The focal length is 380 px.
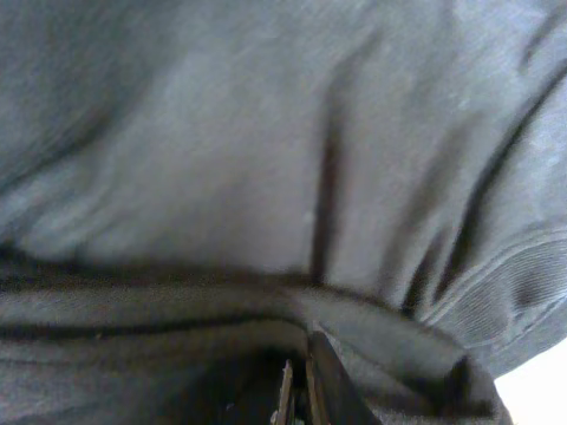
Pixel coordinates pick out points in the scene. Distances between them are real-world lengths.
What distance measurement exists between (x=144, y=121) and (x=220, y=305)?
5.7cm

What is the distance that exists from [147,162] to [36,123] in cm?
3.0

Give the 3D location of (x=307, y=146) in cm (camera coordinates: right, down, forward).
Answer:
(0.8, -2.1, 12.0)

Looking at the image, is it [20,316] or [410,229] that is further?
[410,229]

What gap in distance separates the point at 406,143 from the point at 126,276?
0.095 m

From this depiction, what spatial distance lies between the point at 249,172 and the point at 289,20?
0.048 meters

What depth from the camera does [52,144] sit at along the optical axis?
0.347 ft

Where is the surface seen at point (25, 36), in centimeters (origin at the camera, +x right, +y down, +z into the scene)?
(-6.8, -4.7, 10.3)

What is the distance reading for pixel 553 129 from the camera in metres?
0.125

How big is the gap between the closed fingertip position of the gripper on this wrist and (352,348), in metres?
0.032

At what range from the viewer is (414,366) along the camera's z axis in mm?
122

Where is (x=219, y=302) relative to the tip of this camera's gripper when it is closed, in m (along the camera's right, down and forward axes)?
(-0.022, -0.008, 0.018)

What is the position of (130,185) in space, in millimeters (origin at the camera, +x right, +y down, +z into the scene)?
(-43, -8, 110)

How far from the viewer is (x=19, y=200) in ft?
0.344

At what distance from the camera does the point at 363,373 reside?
12.0 centimetres

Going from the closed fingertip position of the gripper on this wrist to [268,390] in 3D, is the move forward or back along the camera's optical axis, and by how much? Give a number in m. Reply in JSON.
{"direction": "back", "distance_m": 0.032}

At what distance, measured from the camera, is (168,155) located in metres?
0.112

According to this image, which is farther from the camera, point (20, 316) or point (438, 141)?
point (438, 141)

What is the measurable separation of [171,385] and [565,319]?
131 millimetres

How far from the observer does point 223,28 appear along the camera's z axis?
112 mm

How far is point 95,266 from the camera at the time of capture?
4.39 inches

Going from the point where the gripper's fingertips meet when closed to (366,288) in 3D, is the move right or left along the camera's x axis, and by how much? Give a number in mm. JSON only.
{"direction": "right", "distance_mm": 23}

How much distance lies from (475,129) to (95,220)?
122 mm

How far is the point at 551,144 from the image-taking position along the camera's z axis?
0.411 feet
